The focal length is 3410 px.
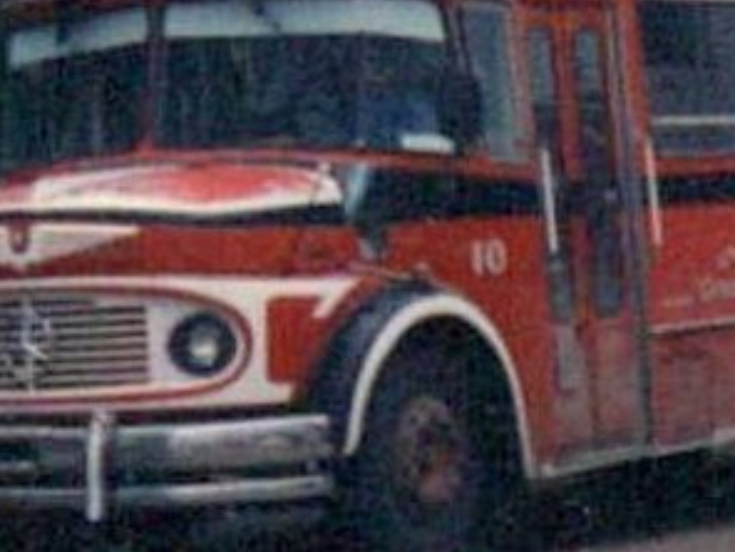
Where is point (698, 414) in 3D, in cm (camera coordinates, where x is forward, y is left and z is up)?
(1602, -156, -65)

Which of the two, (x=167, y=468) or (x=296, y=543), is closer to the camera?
(x=167, y=468)

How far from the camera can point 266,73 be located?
14.4 metres

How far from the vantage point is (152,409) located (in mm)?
13393

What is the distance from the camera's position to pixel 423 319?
1400 centimetres

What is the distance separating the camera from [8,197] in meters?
14.0

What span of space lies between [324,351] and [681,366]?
9.24 feet

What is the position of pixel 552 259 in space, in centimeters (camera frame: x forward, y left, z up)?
(1501, -81, 7)

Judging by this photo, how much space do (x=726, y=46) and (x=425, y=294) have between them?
3.11 meters

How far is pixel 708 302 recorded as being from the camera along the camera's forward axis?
634 inches

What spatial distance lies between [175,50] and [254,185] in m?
1.10

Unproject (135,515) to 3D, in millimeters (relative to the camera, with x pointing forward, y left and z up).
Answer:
(13883, 934, -966)

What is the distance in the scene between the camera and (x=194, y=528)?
53.3 feet

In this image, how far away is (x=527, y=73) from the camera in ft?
48.9

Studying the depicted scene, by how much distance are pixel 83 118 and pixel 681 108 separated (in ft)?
9.71

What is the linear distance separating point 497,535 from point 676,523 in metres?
1.64

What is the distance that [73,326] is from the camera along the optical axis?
44.5 feet

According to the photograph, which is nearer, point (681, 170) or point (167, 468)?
point (167, 468)

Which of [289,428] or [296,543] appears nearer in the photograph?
[289,428]

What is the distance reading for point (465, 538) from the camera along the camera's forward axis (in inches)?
567

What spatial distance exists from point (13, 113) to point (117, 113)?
0.75 meters
